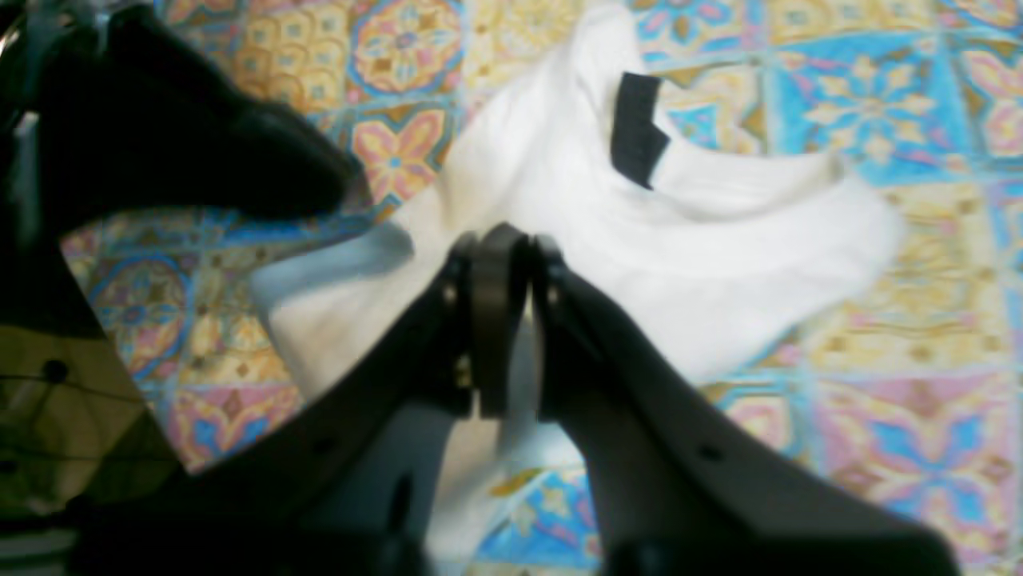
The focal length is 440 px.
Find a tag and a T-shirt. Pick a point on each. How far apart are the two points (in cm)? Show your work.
Tag: pixel (635, 127), depth ≈ 23.8 cm
T-shirt: pixel (720, 239), depth ≈ 21.9 cm
Offset in the image plane ≈ 7.3 cm
Depth offset = 23.8 - 21.9 = 1.9 cm
Straight-line distance = √(offset in the image plane² + depth offset²) = √(7.3² + 1.9²) = 7.5 cm
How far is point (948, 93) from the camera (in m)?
0.219
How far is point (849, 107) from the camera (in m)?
0.228
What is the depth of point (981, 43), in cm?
22.0
